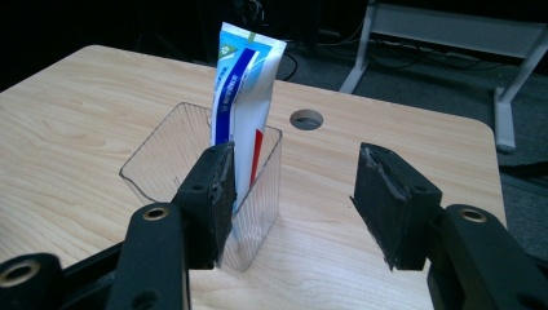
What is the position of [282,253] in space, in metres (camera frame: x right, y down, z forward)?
(0.009, 0.099, 0.281)

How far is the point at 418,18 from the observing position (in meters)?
1.35

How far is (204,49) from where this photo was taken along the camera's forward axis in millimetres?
1713

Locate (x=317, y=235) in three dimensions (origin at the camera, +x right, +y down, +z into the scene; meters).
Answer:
(0.046, 0.084, 0.292)

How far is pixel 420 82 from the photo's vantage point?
1.57m

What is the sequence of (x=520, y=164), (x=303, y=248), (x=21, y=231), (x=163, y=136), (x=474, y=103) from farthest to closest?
(x=474, y=103) → (x=520, y=164) → (x=21, y=231) → (x=303, y=248) → (x=163, y=136)

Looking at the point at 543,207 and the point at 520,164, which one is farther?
the point at 520,164

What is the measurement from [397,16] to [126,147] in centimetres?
144.4

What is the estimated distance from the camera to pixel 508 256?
54 millimetres

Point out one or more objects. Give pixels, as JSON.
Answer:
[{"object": "clear plastic holder", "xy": [264, 199]}]

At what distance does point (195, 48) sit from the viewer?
171.8 centimetres

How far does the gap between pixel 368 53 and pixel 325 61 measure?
11.77 inches

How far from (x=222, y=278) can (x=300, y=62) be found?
5.478 feet

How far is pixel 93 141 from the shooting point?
0.41m

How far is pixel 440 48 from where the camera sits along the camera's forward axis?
1700mm

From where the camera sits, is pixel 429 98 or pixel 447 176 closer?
pixel 447 176

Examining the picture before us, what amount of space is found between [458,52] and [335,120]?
5.611 feet

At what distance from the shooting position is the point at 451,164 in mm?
348
